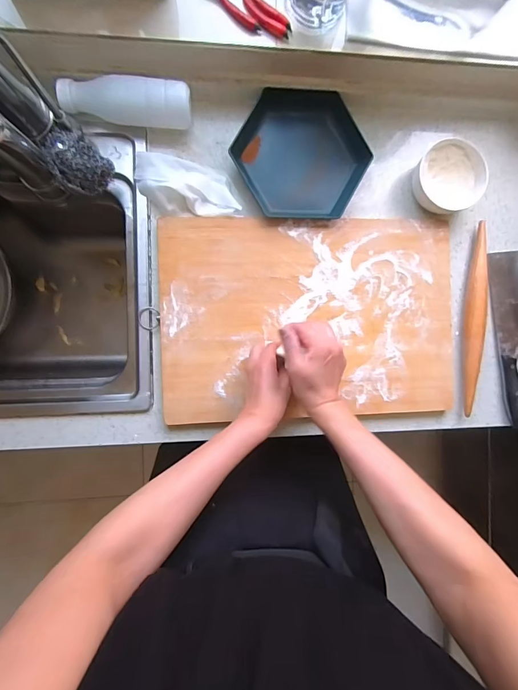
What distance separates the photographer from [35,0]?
46.1 cm

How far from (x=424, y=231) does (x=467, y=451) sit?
3.791 feet

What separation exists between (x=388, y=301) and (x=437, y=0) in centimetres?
39.1

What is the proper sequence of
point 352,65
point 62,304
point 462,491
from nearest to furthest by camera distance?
1. point 352,65
2. point 62,304
3. point 462,491

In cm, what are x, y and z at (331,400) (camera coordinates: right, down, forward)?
(9.2, 7.0, 46.6)

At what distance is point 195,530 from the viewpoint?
41.5cm

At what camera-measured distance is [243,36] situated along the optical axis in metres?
0.503

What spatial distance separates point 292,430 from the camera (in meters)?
0.599

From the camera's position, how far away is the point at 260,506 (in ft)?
1.636

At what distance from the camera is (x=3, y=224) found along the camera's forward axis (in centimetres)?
69.1

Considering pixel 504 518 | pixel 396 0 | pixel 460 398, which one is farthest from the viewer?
pixel 504 518

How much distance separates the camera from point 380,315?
23.01 inches

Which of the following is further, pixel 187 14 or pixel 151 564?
pixel 187 14

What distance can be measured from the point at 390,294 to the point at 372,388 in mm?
152

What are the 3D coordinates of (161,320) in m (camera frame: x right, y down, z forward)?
(-0.147, -0.036, 0.554)

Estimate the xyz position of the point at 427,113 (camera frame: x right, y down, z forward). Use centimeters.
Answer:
(27.8, -38.2, 61.1)

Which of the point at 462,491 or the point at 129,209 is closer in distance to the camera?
the point at 129,209

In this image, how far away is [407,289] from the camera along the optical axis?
593 mm

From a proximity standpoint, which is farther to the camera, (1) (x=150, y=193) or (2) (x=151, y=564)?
(1) (x=150, y=193)

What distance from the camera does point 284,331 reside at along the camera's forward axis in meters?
0.460

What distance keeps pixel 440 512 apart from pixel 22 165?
61.4cm

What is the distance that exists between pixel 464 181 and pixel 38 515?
168.2cm

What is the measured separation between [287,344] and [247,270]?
16.3 cm
